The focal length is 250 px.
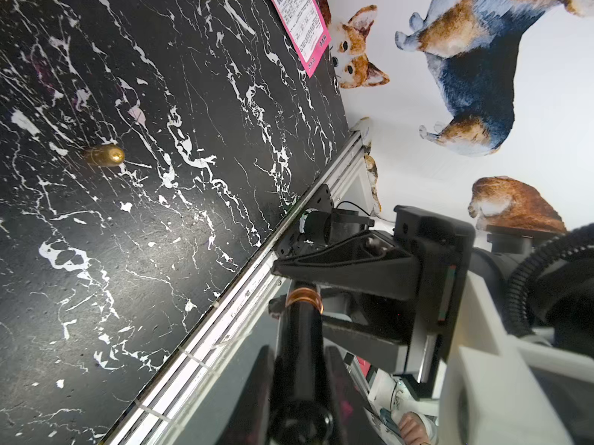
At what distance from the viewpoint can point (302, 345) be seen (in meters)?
0.10

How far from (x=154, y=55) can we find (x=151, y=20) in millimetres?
34

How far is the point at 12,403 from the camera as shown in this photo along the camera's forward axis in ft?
0.81

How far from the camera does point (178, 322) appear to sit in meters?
0.36

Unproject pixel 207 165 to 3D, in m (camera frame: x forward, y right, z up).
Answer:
(0.359, -0.127, 0.076)

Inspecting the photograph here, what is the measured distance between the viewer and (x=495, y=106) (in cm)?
47.1

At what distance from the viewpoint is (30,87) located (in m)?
0.23

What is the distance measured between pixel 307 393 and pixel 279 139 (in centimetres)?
42.9

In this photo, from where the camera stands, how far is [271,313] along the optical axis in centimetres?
15.9

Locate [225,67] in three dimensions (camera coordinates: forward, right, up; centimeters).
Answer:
(35.9, -10.2, 20.7)

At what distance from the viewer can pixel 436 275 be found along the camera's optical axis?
0.417 ft

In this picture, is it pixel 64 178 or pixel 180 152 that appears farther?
pixel 180 152

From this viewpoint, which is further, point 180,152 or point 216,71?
point 216,71

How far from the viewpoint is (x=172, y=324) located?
1.152 ft

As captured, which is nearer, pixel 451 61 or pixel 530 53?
pixel 530 53

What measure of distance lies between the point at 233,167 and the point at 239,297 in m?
0.20

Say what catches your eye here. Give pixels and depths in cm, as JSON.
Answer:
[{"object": "lipstick", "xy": [298, 342], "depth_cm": 10.1}]

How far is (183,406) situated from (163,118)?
0.38m
